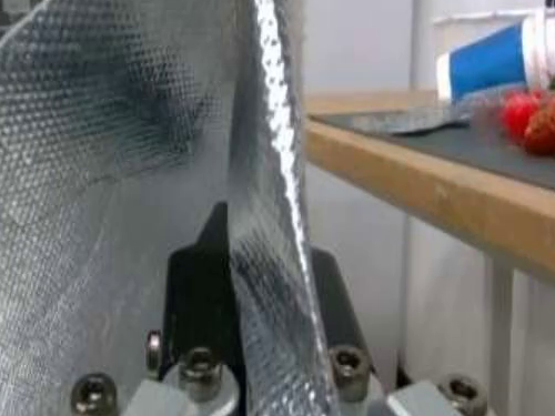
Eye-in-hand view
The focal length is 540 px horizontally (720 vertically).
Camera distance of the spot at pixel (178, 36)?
0.156 metres

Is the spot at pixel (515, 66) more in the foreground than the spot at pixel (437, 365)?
yep

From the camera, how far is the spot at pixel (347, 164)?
0.491 metres

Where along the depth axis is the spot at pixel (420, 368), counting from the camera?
1.590 metres

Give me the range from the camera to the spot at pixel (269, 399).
0.099 metres

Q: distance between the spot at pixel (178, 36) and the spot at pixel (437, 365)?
1.477 metres

